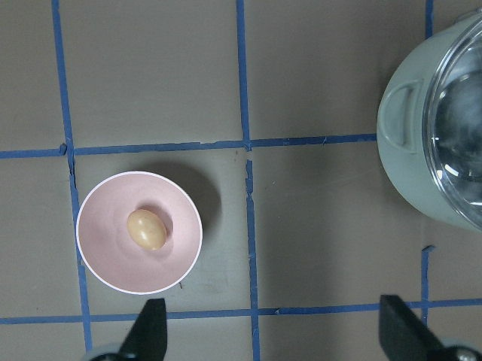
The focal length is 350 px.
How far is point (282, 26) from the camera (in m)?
0.451
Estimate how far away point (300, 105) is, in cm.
46.3
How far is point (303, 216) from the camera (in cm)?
48.0
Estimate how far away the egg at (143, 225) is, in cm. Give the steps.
True size ≈ 5.7 cm
Edges: (131, 213), (162, 244)
Apparent size = √((162 - 131)² + (244 - 213)²) = 44 px
Depth = focal length × true size / apparent size = 350 × 5.7 / 44 = 45.3 cm
